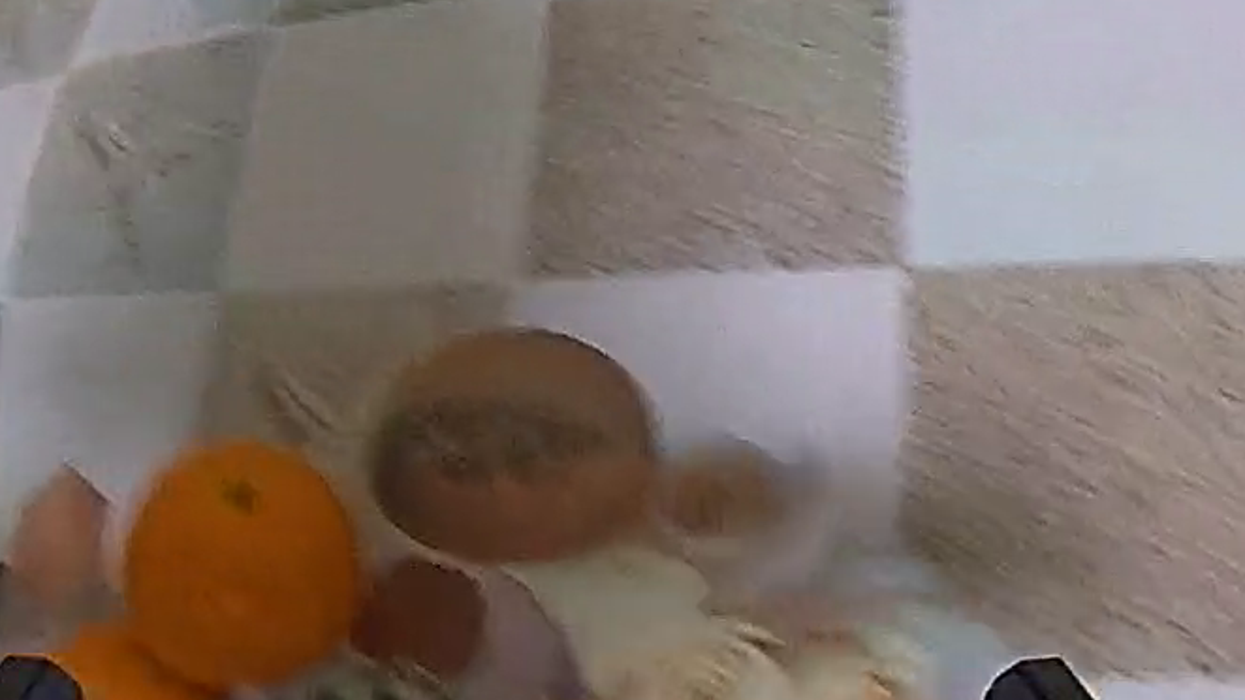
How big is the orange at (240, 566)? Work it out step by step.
Physical size: about 3.9 cm
Edges: (222, 442), (257, 684)
Size in pixels = sqrt((257 - 222)^2 + (684 - 442)^2) = 245 px
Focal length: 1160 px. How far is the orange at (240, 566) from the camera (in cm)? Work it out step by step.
Depth = focal length * physical size / size in pixels = 1160 * 3.9 / 245 = 18.5 cm
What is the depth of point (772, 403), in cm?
17.6
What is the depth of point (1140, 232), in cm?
15.8
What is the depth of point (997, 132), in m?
0.172
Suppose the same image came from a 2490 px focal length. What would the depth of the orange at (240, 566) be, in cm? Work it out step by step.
Depth = focal length * physical size / size in pixels = 2490 * 3.9 / 245 = 39.6 cm
